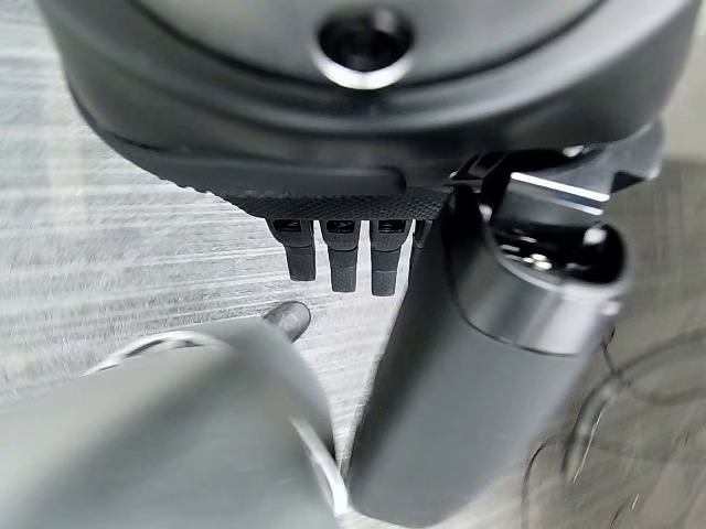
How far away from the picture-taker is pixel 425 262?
0.066 metres

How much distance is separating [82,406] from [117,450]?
29 mm

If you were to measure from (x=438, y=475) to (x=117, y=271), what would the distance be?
583 millimetres

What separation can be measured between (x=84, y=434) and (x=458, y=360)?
4.41 inches

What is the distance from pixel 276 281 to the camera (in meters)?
0.595

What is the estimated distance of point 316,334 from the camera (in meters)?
0.631

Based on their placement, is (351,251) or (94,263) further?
(94,263)

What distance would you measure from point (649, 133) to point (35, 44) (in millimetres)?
716

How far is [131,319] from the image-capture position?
0.513 metres

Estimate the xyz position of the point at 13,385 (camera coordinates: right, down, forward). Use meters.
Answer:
(-0.502, 0.150, 0.461)

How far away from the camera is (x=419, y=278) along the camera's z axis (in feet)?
0.219

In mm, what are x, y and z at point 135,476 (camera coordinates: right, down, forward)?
(-81, 68, 114)

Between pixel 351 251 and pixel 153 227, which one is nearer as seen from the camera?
pixel 351 251

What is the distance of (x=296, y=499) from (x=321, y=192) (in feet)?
0.467

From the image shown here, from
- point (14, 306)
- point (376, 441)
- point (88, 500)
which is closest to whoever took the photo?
point (376, 441)

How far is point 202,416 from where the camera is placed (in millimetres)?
119

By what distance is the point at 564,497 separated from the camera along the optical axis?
91.8 cm

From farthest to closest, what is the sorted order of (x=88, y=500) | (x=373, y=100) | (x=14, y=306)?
(x=14, y=306)
(x=88, y=500)
(x=373, y=100)

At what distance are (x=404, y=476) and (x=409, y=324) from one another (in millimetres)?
42

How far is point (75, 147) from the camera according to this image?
47.5 cm

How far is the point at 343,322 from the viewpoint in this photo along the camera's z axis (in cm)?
65.1

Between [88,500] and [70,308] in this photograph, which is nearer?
[88,500]

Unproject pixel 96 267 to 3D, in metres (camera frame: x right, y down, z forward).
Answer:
(-0.404, -0.018, 0.493)
